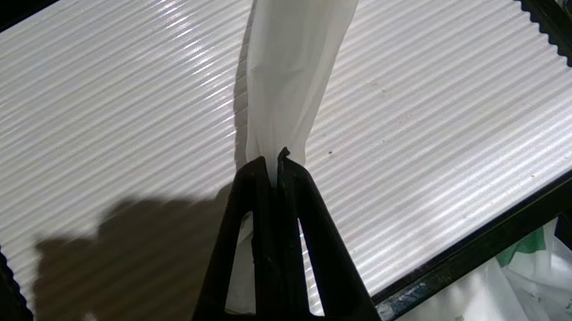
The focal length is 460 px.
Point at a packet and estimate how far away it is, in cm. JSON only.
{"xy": [300, 42], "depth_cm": 15.5}
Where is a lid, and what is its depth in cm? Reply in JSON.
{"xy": [98, 147], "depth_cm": 16.7}
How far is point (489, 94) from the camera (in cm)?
16.2
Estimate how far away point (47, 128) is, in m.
0.170
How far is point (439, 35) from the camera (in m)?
0.170
